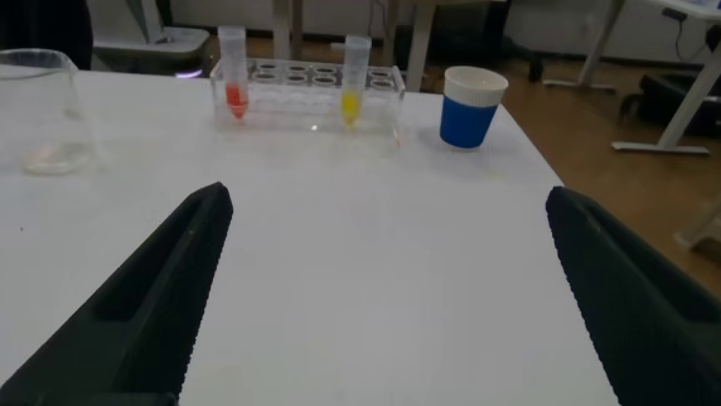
- How far does the surface at (112, 201) lie from the point of view of this shot? Round it. Tell me briefly.
- That's 0.41 m.
- Need the farther of the surface at (402, 198) and the surface at (644, 174) from the camera. Tell me briefly.
- That's the surface at (644, 174).
- What's the camera depth reading for the yellow-liquid test tube @ (352, 82)? Round it. Tell me briefly.
- Roughly 0.52 m.
- Depth estimate for the red-liquid test tube @ (232, 87), please. Round it. Tell me briefly.
- It's about 0.51 m away.
- 0.7 m — is the surface at (411, 267) closer than that to the camera? Reply YES or NO.
- YES
- distance from camera to the surface at (478, 159)? Round it. Tell me briefly.
- 0.54 m, roughly.
- How far does the surface at (52, 95) lie from the point of view of this shot? Round it. Tell me briefly.
- Depth: 0.40 m.
